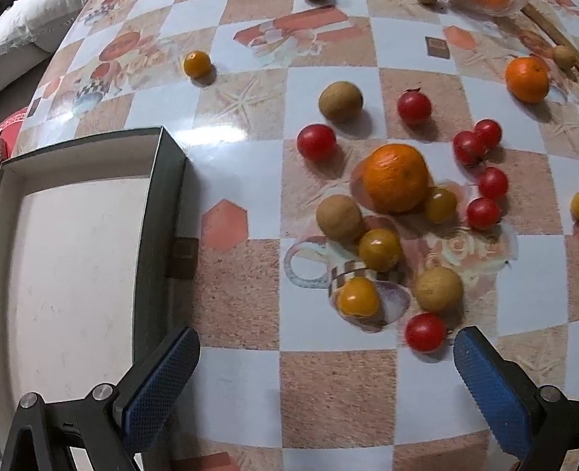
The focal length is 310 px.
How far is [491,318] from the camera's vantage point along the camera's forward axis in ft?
0.490

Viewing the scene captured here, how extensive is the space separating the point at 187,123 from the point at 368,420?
0.740ft

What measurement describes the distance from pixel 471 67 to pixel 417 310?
0.636 ft

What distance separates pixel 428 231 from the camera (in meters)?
0.165

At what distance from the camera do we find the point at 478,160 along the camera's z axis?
6.11 inches

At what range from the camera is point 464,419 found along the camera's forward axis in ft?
0.453

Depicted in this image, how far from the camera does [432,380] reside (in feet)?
0.483

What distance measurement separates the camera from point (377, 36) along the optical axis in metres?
0.200

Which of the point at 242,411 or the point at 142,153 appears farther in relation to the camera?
the point at 142,153

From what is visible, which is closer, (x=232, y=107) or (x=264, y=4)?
(x=232, y=107)

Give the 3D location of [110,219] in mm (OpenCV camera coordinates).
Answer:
(-126, -12, 189)

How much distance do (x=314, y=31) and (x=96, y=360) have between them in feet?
0.955

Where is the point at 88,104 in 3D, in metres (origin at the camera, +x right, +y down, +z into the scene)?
(-0.193, -0.121, 0.224)

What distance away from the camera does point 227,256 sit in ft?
0.581

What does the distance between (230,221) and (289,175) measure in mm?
45

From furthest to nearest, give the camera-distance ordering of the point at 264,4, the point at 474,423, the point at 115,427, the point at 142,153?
the point at 264,4
the point at 142,153
the point at 474,423
the point at 115,427

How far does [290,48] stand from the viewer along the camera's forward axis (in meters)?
0.205

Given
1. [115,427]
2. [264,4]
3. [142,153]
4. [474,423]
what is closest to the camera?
[115,427]

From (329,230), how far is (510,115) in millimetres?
171

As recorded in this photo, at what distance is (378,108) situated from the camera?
186mm

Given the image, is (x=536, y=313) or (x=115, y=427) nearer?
(x=115, y=427)

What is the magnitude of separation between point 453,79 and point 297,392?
0.240m

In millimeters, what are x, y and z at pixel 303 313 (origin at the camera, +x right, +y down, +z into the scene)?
(7, 43, 165)
